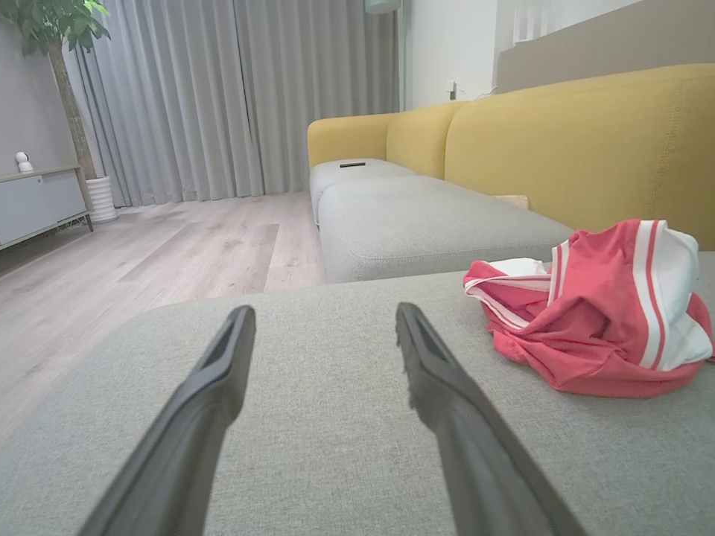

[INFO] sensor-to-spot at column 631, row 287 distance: 0.306 metres
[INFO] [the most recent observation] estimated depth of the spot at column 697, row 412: 0.281 metres
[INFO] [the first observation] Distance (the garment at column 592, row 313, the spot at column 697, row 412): 0.110 metres
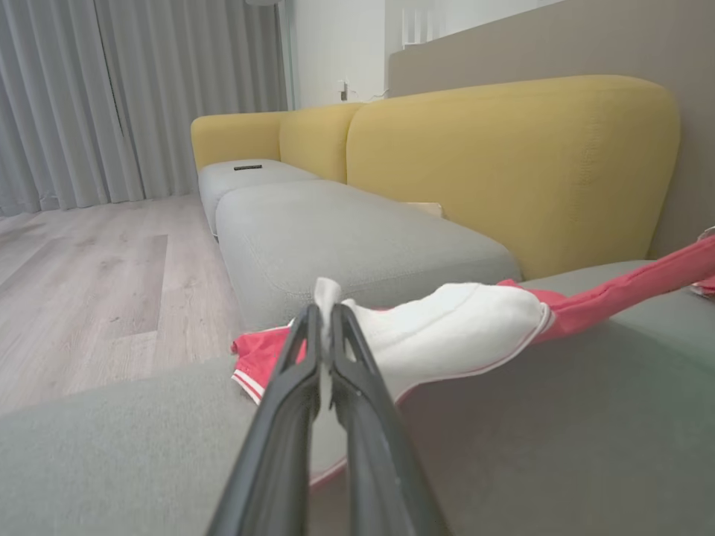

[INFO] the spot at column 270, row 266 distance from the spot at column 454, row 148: 0.614 metres
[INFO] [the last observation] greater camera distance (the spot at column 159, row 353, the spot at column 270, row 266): The spot at column 159, row 353
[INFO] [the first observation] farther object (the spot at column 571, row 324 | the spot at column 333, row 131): The spot at column 333, row 131
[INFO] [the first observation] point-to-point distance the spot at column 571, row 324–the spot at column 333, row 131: 2.857 metres
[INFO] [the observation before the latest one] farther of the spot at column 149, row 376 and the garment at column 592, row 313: The spot at column 149, row 376
